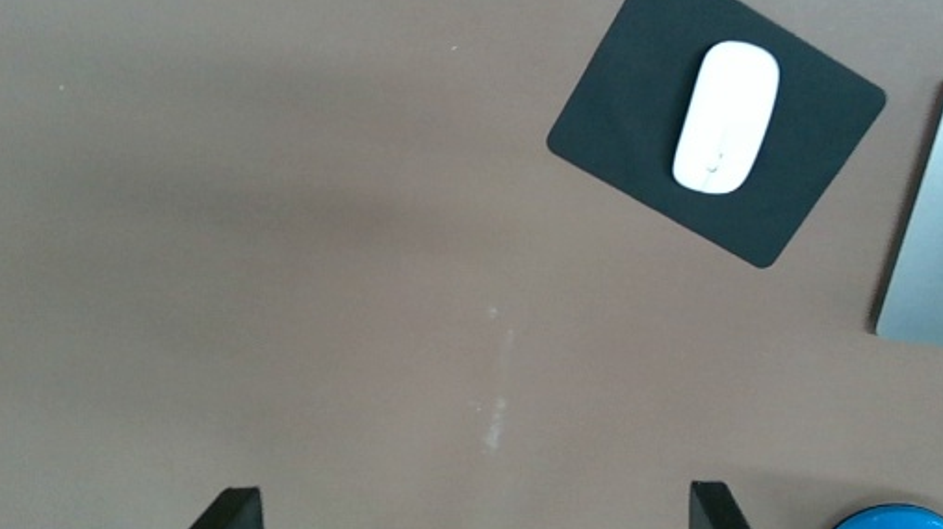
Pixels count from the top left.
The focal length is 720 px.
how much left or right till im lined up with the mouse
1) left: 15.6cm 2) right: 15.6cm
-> 2) right: 15.6cm
